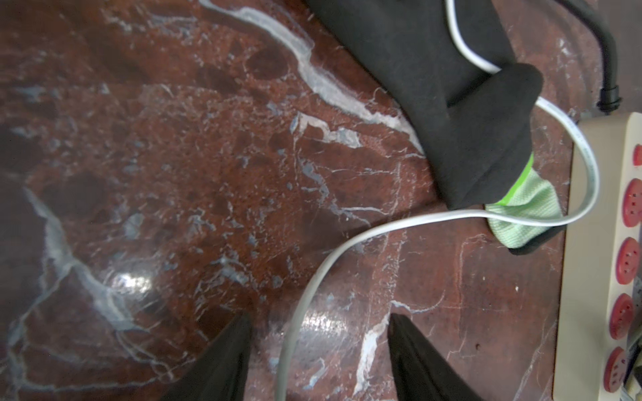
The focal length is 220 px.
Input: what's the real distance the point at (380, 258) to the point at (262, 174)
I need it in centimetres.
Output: 7.7 centimetres.
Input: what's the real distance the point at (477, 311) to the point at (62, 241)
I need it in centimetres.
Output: 22.8 centimetres.
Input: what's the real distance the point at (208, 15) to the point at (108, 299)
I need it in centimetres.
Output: 10.6 centimetres.
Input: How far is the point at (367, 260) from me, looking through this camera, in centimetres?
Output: 12.3 centimetres.
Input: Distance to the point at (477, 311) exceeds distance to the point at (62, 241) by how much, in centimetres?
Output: 8.7 centimetres.
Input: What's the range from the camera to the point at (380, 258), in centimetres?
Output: 12.6 centimetres.
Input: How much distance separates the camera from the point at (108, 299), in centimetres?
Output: 8.1 centimetres.
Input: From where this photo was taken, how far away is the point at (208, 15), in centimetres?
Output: 8.6 centimetres.
